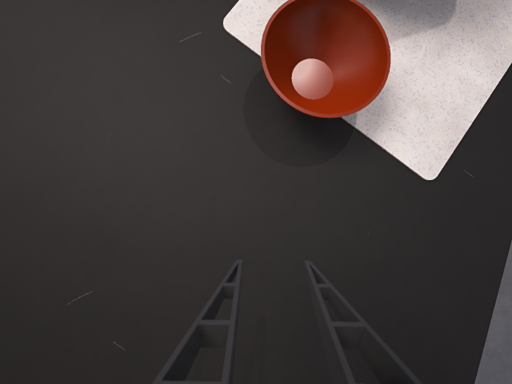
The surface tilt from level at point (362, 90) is 54 deg.
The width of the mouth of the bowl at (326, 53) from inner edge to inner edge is 9.2 cm.
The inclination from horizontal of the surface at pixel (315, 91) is 0 deg.
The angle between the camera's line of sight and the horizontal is 85 deg.
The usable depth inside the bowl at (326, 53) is 3.4 cm.
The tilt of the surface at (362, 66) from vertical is 41 deg.
